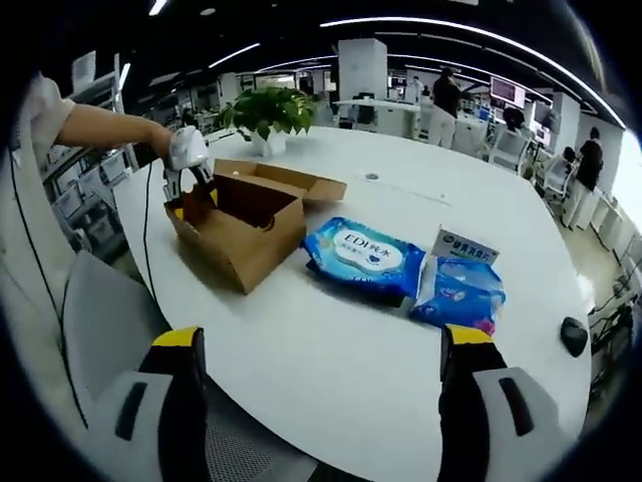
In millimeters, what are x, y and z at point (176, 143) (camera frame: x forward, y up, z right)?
(264, 157, -243)

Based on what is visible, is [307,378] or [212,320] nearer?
[307,378]

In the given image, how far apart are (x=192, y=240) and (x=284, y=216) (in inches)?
7.23

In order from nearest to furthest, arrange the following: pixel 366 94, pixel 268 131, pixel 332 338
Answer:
pixel 332 338
pixel 268 131
pixel 366 94

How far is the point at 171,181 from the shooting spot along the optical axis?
12.67 inches

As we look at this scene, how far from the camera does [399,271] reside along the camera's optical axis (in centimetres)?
27.6

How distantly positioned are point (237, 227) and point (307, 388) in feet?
1.126

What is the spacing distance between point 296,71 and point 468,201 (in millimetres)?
6463

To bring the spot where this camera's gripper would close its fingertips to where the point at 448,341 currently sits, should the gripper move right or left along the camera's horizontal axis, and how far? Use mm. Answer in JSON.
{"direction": "right", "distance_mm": 51}

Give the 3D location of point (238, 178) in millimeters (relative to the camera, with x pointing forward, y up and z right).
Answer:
(453, 138, -196)

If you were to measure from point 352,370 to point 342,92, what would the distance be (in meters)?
5.935

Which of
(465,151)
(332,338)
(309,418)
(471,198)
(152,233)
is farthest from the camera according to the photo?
(465,151)

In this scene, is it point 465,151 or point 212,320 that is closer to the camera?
point 212,320

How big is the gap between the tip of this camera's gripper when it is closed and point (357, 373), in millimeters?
133

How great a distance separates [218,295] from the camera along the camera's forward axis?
0.980 ft

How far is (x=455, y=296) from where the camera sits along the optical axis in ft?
0.718

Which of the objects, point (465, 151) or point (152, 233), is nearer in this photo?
point (152, 233)

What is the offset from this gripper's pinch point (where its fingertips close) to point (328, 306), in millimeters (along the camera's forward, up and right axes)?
(154, -40, -3)

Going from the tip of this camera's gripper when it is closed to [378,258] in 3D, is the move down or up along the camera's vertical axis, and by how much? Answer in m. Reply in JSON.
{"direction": "up", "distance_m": 0.025}

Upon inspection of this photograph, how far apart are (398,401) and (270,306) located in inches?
8.36

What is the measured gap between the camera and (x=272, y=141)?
760mm

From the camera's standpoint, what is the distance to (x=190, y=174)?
75.6 cm

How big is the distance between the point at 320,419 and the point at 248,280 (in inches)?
8.21

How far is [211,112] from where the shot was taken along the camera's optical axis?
4867 millimetres

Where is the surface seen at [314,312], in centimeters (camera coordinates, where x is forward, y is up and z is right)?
(27.5, -10.2, -1.1)

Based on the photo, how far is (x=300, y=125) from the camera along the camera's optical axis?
2.307 feet

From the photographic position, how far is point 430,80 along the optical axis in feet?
13.531
